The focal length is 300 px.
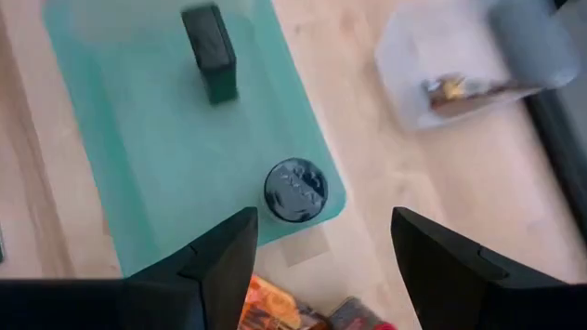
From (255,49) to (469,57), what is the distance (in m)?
0.264

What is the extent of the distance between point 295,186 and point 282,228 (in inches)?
4.67

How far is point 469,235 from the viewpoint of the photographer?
13.37 inches

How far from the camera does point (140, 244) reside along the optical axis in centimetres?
28.8

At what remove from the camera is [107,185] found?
0.292m

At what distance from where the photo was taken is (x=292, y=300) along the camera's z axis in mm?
291

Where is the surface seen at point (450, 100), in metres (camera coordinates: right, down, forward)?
(0.162, -0.066, 0.308)

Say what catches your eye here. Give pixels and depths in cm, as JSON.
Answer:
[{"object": "block", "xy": [210, 51], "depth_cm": 24.1}, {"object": "jar", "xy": [294, 191], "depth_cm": 20.3}]

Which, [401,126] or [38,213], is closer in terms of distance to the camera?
[38,213]

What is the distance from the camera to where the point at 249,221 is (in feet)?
0.296

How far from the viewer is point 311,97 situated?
337 mm

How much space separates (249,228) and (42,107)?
1.045 ft

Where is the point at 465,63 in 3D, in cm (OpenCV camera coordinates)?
(21.4, -12.5, 36.8)

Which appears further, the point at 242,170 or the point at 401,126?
the point at 401,126

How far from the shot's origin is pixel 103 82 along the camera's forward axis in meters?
0.305

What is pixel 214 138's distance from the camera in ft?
1.030

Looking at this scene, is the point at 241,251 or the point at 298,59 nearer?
the point at 241,251

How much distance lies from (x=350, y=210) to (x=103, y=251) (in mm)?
247
